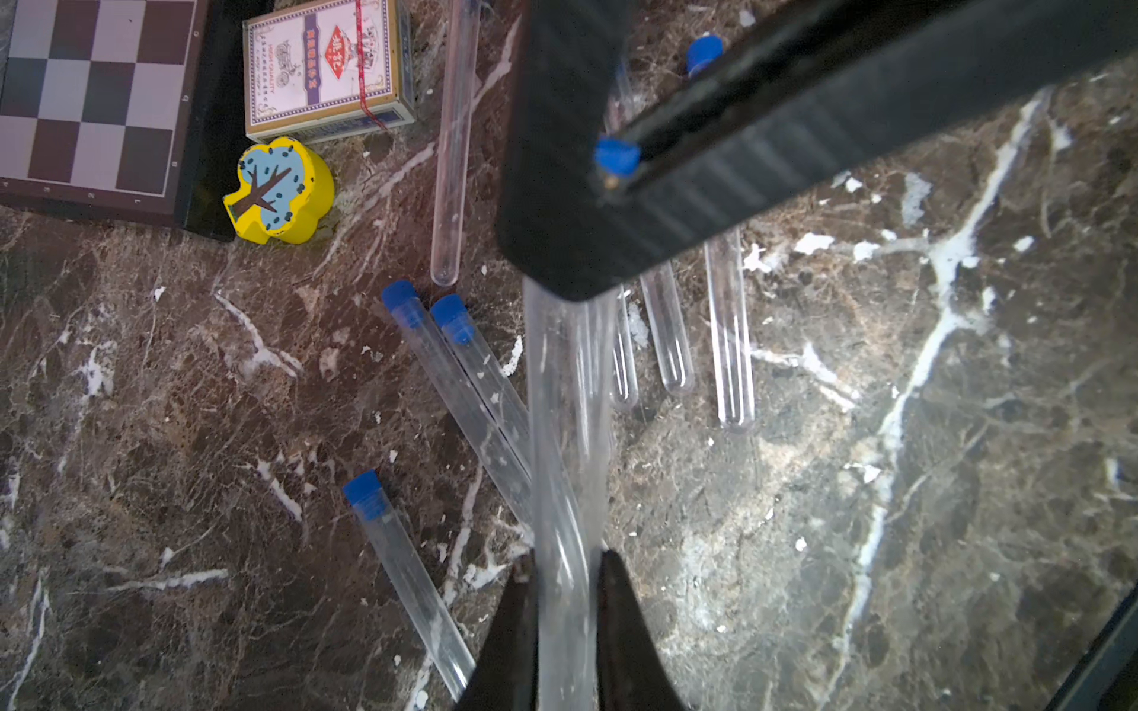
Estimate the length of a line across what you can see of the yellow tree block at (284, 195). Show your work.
Real size ≈ 4.9 cm
Endpoints: (238, 176), (326, 213)
Size in the image = √((326 − 238)² + (213 − 176)²) = 95 px
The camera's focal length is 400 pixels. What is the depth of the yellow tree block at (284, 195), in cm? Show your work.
Depth = focal length × real size / size in the image = 400 × 4.9 / 95 = 20.6 cm
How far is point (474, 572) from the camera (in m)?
0.195
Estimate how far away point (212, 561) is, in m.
0.221
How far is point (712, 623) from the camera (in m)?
0.174
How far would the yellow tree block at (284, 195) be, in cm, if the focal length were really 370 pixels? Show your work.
Depth = focal length × real size / size in the image = 370 × 4.9 / 95 = 19.1 cm
